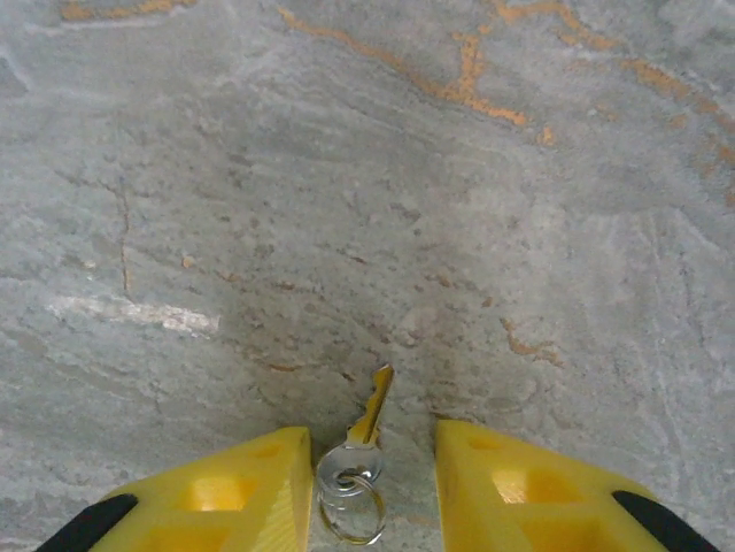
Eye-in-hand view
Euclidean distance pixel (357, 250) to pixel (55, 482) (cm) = 8.2
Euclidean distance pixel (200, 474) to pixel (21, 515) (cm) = 5.8
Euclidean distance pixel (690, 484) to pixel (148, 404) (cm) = 11.8
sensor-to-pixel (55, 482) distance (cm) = 9.4
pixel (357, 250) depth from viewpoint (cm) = 8.1
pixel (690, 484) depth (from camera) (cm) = 9.8
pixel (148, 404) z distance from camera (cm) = 8.9
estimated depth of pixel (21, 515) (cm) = 9.7
